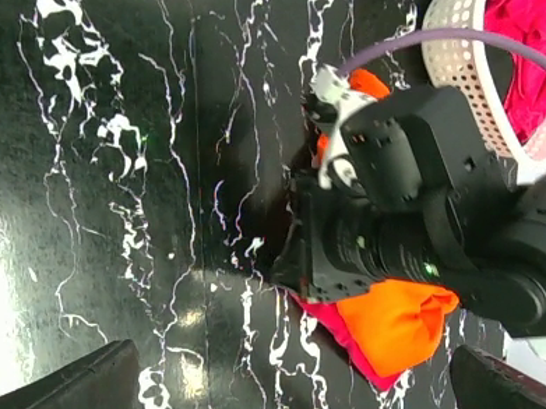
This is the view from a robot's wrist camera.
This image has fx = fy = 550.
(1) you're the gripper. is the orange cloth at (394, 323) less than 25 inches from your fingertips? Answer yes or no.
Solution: yes
